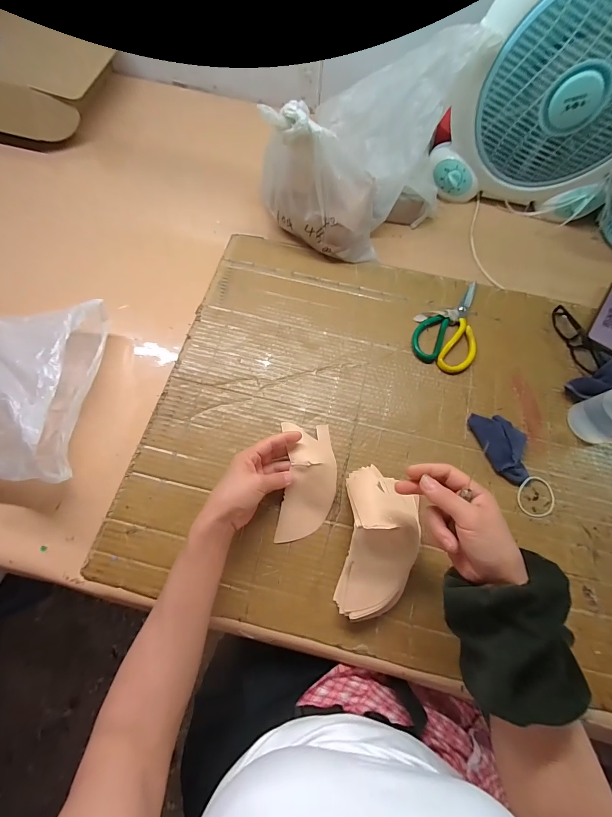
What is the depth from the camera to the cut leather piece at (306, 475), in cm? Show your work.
Opposite edges: (295, 424), (286, 543)
Real size parallel to the image plane ≈ 16.1 cm
Apparent size = √((295 − 286)² + (543 − 424)²) = 119 px
Focal length ≈ 330 px
Distance = focal length × real size ÷ apparent size = 330 × 16.1 ÷ 119 = 44.6 cm
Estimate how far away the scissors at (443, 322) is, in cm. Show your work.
Opposite edges: (468, 285), (468, 367)
Real size parallel to the image plane ≈ 14.1 cm
Apparent size = 367 − 285 = 82 px
Distance = focal length × real size ÷ apparent size = 330 × 14.1 ÷ 82 = 56.7 cm
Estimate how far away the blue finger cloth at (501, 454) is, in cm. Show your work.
Opposite edges: (474, 414), (518, 486)
Real size parallel to the image plane ≈ 12.4 cm
Apparent size = √((518 − 474)² + (486 − 414)²) = 84 px
Distance = focal length × real size ÷ apparent size = 330 × 12.4 ÷ 84 = 48.7 cm
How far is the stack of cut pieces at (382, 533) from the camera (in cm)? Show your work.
Opposite edges: (373, 465), (356, 621)
Real size parallel to the image plane ≈ 19.1 cm
Apparent size = √((373 − 356)² + (621 − 465)²) = 157 px
Distance = focal length × real size ÷ apparent size = 330 × 19.1 ÷ 157 = 40.1 cm
